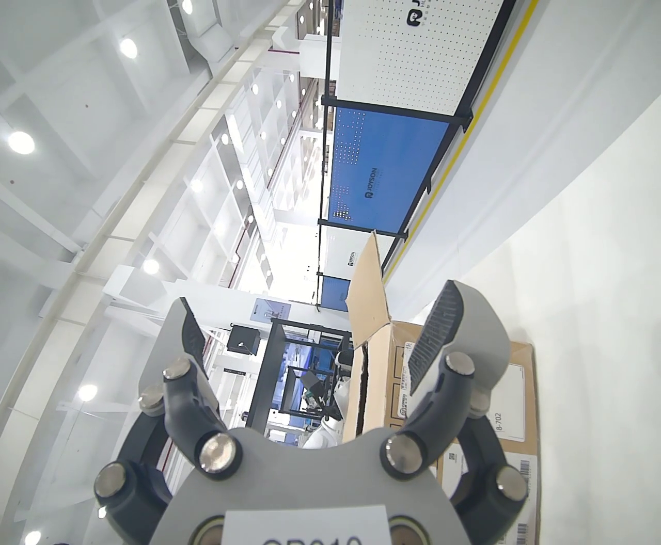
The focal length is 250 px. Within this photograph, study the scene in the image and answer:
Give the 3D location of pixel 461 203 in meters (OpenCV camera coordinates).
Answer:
(1.066, -0.546, 1.864)

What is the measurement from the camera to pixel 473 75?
1.659 m

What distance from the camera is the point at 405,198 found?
2.827 meters

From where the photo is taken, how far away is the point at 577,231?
0.233m

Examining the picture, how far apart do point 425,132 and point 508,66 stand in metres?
0.756

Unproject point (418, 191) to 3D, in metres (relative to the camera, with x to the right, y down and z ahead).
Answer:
(1.052, -0.909, 2.692)

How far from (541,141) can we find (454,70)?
101.0 centimetres

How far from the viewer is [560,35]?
3.167 ft

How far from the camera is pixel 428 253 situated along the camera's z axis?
2440 mm

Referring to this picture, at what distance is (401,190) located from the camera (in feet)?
8.916

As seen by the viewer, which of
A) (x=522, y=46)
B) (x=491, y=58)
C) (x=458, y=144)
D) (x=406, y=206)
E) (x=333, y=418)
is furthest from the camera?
(x=406, y=206)

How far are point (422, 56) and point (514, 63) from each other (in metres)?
0.589

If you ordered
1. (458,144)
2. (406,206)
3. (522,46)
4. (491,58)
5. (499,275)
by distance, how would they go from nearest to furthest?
(499,275) → (522,46) → (491,58) → (458,144) → (406,206)

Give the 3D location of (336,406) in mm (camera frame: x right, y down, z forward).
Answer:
(34, 295, 569)

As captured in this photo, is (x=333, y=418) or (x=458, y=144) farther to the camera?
(x=458, y=144)

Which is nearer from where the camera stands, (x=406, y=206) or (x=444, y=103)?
(x=444, y=103)

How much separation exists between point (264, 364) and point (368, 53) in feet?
6.957

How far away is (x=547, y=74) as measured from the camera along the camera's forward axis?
1.053m

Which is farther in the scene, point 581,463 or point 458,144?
point 458,144

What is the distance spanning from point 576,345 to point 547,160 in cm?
127.6

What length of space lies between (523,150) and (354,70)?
1.316 meters

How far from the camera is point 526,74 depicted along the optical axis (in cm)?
121.4

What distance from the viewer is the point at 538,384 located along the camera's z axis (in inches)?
9.86
